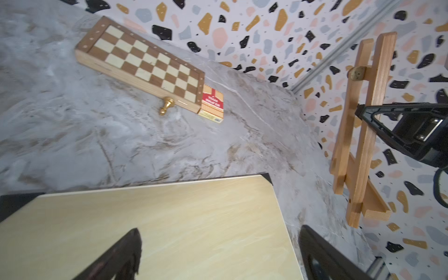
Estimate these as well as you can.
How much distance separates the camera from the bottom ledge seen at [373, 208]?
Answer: 24.2 centimeters
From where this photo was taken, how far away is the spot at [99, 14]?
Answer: 37.7 centimeters
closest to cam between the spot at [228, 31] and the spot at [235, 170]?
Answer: The spot at [235, 170]
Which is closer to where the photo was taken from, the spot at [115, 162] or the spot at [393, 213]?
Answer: The spot at [115, 162]
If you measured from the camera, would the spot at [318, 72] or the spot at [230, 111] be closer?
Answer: The spot at [230, 111]
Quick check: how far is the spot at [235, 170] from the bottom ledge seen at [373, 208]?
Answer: 24.6 centimeters
